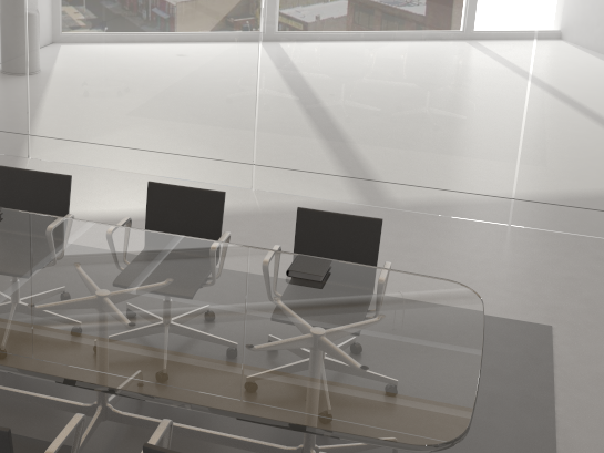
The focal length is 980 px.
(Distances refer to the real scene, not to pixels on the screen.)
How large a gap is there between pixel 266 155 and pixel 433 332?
142 inches

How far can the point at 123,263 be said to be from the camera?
430 cm

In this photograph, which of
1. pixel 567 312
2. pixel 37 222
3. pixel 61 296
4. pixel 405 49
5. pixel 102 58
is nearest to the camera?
pixel 61 296

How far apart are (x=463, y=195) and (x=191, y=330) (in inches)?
147

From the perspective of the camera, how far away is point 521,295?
6.04 m

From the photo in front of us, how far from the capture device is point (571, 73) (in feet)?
21.8

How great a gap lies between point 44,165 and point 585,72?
4.06m

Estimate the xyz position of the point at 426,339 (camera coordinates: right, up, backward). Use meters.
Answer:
(0.47, -0.43, -3.86)

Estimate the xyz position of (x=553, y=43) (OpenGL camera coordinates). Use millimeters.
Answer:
(1655, 1212, -6603)

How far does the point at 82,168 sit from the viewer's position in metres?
7.62

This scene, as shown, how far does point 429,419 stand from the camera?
11.0 ft

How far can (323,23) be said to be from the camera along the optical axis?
22.6ft

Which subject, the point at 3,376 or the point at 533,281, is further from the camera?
the point at 533,281

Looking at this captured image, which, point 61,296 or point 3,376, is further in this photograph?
point 3,376

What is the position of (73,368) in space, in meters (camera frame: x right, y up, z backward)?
(-0.80, -0.50, -3.45)

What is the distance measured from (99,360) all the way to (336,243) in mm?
1668

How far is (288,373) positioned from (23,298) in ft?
3.80

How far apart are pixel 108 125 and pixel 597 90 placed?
3561 mm

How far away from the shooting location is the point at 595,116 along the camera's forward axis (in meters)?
6.72

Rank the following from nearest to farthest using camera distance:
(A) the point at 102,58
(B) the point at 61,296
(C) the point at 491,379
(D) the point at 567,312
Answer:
1. (B) the point at 61,296
2. (C) the point at 491,379
3. (D) the point at 567,312
4. (A) the point at 102,58

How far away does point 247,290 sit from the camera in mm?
4137

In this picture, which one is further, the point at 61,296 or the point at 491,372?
the point at 491,372

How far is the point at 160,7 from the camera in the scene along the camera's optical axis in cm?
709
